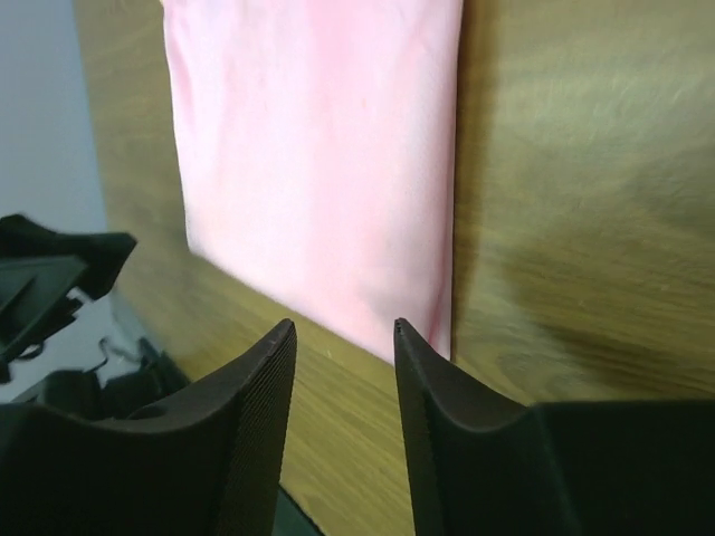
Is it the case that point (234, 516) is closer to the camera than point (416, 305)? Write 1 for yes and 0 for no.
1
Is it the case that point (50, 39) is closer to the camera than point (337, 364)? Write 1 for yes and 0 for no.
0
Is it the case that point (647, 65) is closer to the camera than point (7, 115)? Write 1 for yes and 0 for no.
1
What distance is point (6, 183) from the camera at? Roughly is fine. Write numbers in words.
Sixty-three centimetres.
How far is it from point (50, 39) over to point (416, 305)? Roughly is fine. Write numbers in words.
Seventy-three centimetres.
